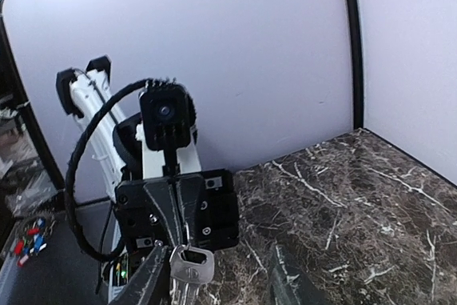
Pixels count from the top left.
gripper centering move for the key seen at x=194, y=274 = left 1 cm / down 4 cm
camera-to-key seen at x=194, y=274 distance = 13 cm
